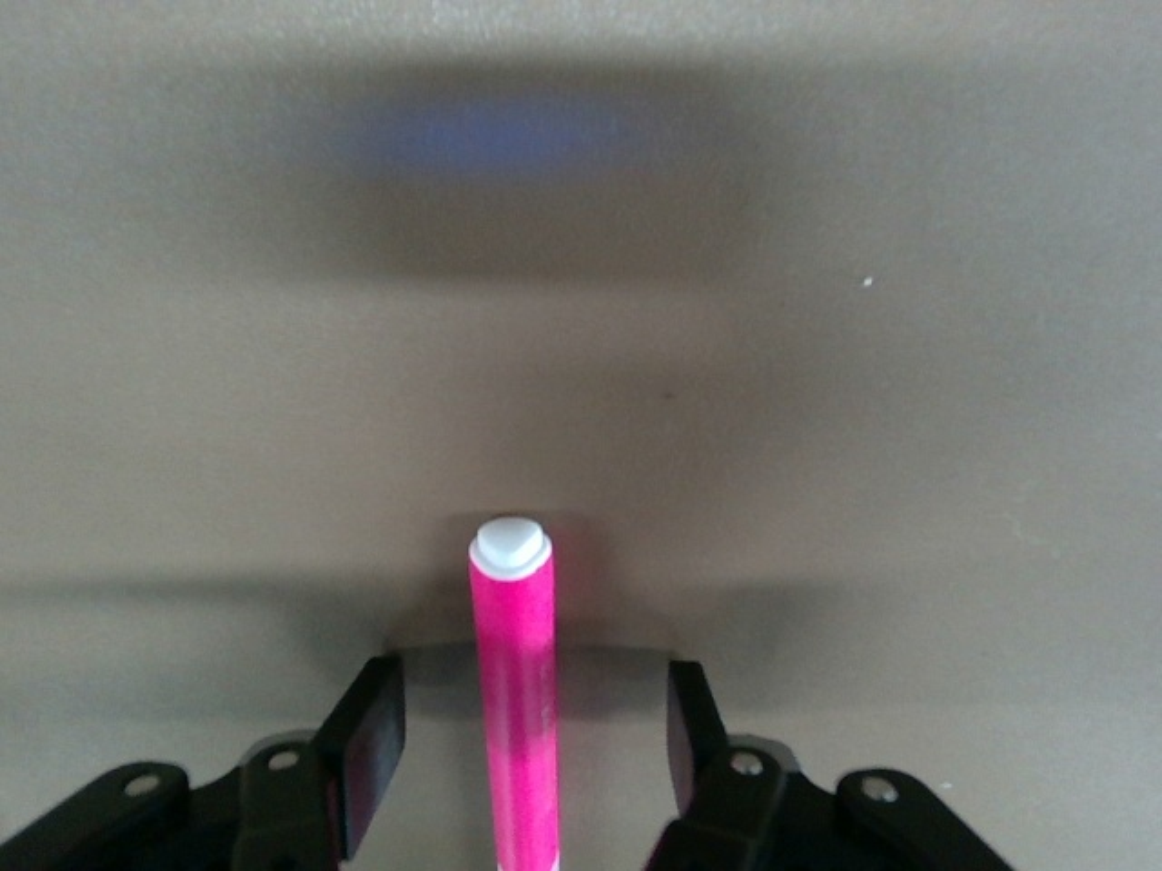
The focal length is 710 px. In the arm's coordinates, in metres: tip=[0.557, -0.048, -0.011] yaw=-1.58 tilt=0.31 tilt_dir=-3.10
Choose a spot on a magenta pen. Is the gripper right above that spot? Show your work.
Magenta pen: at (511, 554)
Spot straight below the gripper: (539, 693)
Gap right in the image ≈ -0.002 m
Gap up in the image ≈ 0.049 m
Image right, in the arm's axes = (cos(yaw), sin(yaw)) = (cos(-1.58), sin(-1.58)) = (-0.009, -1.000)
Image up, in the arm's axes = (-sin(yaw), cos(yaw)) = (1.000, -0.009)
Move = gap right * image right + gap up * image up = -0.002 * (-0.009, -1.000) + 0.049 * (1.000, -0.009) = (0.049, 0.002) m
Goal = tip + move = (0.557, -0.048) + (0.049, 0.002) = (0.606, -0.046) m
Distance to move = sqrt(0.049^2 + 0.002^2) = 0.049 m
Lined up (within 0.02 m)? 0.049 >= 0.02, so no
